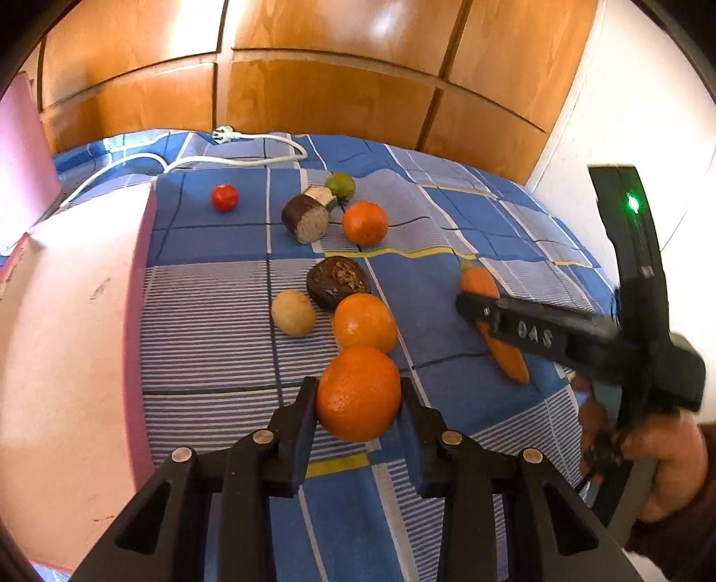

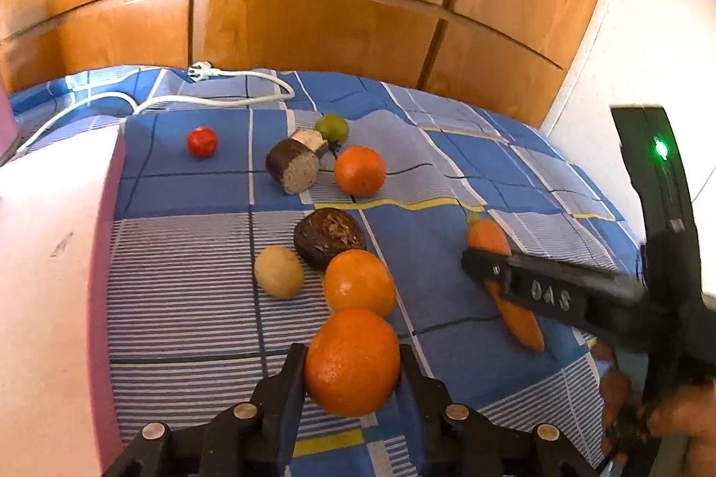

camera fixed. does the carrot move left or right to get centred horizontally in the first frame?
left

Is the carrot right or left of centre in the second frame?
right

